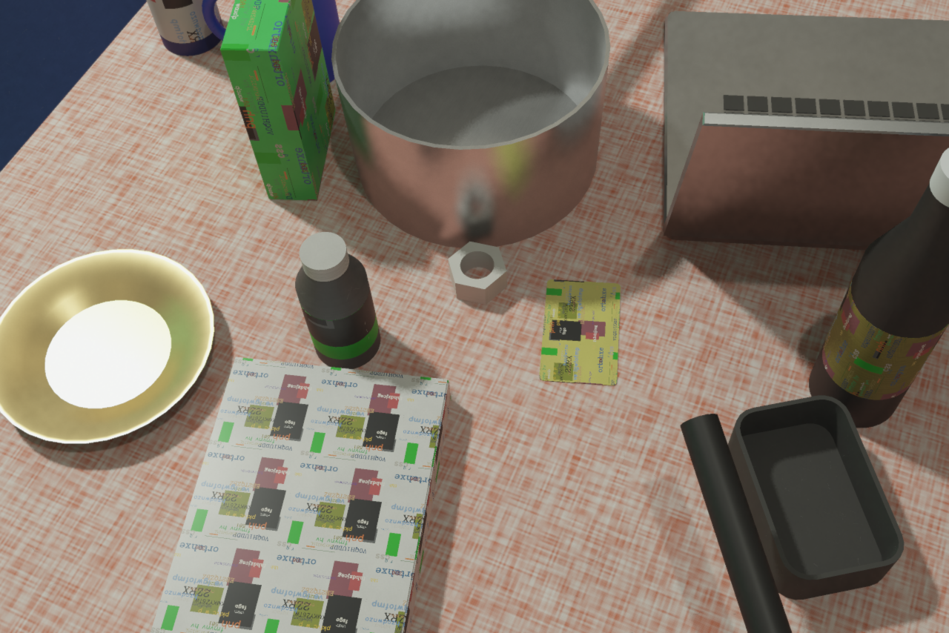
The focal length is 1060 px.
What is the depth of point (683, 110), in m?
0.86
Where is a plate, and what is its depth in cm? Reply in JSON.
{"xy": [102, 345], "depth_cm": 76.8}
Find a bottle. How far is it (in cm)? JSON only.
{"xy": [336, 302], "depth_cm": 68.6}
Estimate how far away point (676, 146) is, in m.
0.84
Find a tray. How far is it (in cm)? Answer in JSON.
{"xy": [814, 497], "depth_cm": 68.2}
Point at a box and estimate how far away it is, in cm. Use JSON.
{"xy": [281, 92], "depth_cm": 73.7}
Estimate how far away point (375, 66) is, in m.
0.85
